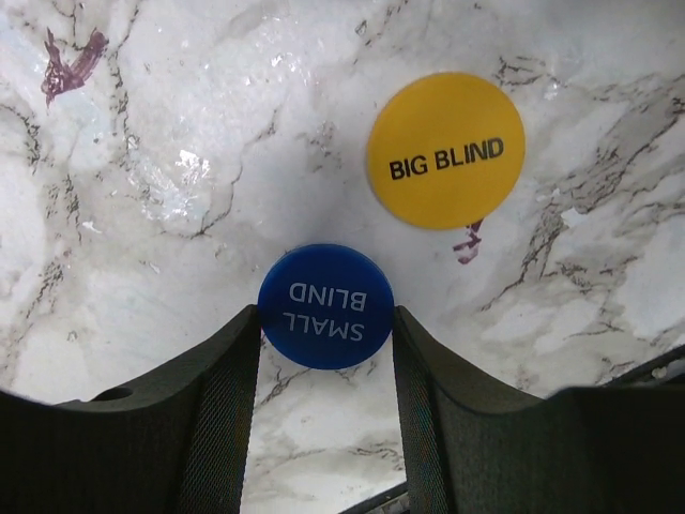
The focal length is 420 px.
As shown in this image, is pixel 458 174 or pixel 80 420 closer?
pixel 80 420

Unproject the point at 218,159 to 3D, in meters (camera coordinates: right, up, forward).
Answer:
(-0.041, 0.033, 0.135)

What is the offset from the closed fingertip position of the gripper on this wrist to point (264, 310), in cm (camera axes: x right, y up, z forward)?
(-2.2, 0.2, -0.2)

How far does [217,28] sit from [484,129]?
0.083 meters

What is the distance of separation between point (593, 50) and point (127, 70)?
0.135 m

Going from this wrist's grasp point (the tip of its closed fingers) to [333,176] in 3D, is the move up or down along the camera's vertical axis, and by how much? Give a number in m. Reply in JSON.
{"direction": "up", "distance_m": 0.047}

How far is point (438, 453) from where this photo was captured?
68mm

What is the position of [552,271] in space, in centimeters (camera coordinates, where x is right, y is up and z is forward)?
(7.3, -0.3, 14.7)

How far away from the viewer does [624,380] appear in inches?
6.59

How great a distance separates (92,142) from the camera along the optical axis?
13.4 cm

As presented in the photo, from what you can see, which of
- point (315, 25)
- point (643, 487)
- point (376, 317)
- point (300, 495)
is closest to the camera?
point (643, 487)

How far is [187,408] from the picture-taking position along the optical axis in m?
0.071

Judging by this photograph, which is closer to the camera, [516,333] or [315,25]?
[315,25]

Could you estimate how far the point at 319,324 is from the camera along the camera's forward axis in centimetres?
14.8

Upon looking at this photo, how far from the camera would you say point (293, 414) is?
0.597 feet

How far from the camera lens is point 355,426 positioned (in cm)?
18.4

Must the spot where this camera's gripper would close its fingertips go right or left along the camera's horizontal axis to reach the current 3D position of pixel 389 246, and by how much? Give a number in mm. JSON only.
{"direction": "right", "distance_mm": 22}

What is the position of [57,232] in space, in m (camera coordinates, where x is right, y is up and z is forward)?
(-0.103, 0.010, 0.148)

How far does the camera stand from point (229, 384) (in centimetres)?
9.8

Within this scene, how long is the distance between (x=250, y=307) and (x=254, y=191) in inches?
1.55

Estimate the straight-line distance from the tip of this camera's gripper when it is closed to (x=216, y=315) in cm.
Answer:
4.4

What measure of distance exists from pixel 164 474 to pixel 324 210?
0.094m

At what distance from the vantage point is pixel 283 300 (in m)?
0.145

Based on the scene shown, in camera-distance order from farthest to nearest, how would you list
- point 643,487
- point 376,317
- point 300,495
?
point 300,495 > point 376,317 > point 643,487

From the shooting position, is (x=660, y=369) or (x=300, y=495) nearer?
(x=660, y=369)

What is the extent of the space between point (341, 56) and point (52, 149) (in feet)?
0.322

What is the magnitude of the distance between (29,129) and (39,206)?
26mm
